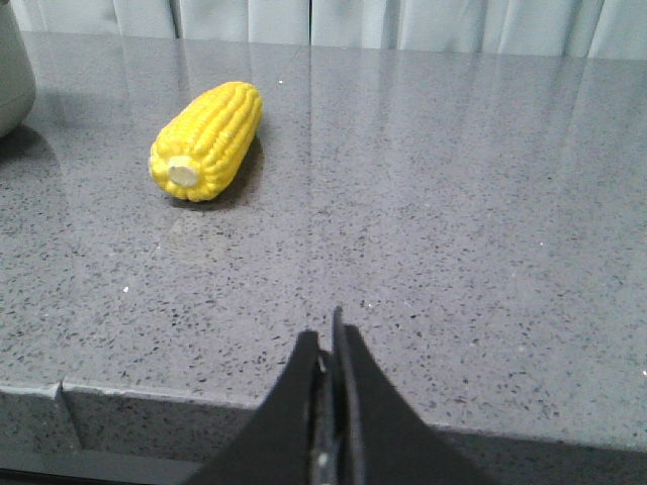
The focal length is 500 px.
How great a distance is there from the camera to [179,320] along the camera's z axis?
0.222 m

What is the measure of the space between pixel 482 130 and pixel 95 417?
36.9 centimetres

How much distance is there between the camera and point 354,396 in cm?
8.3

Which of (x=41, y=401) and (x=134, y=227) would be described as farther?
(x=134, y=227)

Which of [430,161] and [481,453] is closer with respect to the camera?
[481,453]

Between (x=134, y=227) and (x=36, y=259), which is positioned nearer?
(x=36, y=259)

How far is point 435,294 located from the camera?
0.794ft

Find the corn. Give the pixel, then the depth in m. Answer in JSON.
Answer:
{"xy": [207, 139], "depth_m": 0.289}

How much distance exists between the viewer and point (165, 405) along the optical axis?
0.189 metres

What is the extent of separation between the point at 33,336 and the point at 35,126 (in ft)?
0.884

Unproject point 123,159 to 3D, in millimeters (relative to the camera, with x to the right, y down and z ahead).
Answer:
(-144, -52, 366)

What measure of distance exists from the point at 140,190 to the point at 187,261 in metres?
0.092

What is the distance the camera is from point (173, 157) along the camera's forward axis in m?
0.288

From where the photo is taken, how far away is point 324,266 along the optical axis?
0.849ft

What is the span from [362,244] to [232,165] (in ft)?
0.309

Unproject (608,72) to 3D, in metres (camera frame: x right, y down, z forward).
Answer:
(0.359, -0.198, 0.626)

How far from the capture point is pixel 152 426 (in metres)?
0.193

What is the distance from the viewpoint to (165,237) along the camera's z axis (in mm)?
278
